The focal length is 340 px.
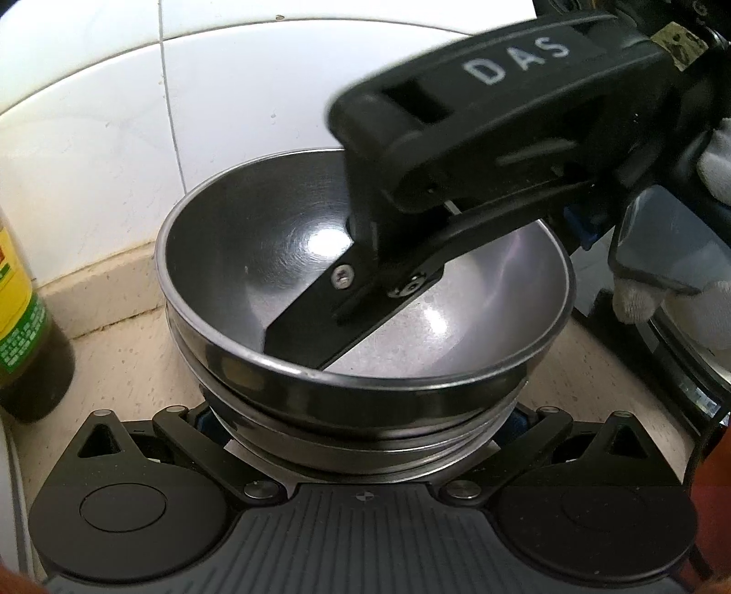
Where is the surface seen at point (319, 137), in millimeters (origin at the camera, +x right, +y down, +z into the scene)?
(-33, -120, 217)

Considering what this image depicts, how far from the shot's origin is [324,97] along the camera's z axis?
19.9 cm

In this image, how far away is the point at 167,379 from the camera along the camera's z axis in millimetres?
147

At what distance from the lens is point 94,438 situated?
6.5cm

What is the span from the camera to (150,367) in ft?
0.50

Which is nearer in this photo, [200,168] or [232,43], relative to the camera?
[232,43]

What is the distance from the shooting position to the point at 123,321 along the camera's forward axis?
0.18 m

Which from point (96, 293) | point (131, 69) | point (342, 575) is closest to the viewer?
point (342, 575)

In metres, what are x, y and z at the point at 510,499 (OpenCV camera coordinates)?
(0.028, 0.038, 0.055)

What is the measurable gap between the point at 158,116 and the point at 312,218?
130 millimetres

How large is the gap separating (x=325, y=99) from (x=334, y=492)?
228 millimetres

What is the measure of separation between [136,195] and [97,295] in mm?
75

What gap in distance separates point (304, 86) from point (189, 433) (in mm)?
212

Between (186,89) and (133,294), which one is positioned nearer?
(186,89)

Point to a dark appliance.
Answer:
[676, 357]

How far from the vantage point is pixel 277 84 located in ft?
0.59

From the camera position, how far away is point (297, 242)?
150 mm

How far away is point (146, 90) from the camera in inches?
5.63
